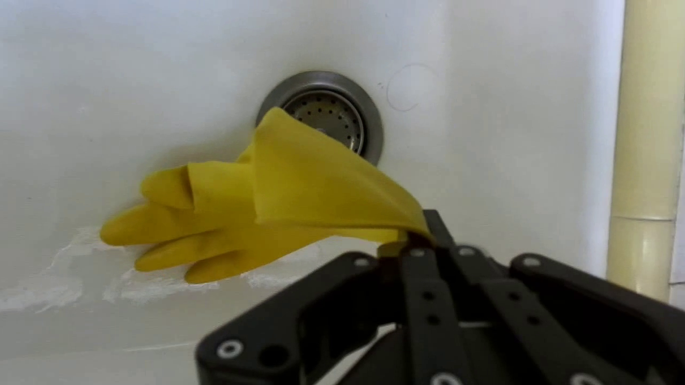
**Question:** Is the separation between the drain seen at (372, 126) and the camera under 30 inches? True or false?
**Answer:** true

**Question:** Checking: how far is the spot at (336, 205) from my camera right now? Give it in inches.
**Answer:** 5.6

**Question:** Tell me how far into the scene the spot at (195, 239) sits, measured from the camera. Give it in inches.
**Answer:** 12.6

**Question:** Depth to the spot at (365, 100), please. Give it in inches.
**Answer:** 13.6

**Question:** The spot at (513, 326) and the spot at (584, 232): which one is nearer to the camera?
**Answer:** spot at (513, 326)

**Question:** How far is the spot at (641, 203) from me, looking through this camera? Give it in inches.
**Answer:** 8.0

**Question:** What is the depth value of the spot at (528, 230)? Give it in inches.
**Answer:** 14.9

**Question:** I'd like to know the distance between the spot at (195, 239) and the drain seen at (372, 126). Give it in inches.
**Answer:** 7.0

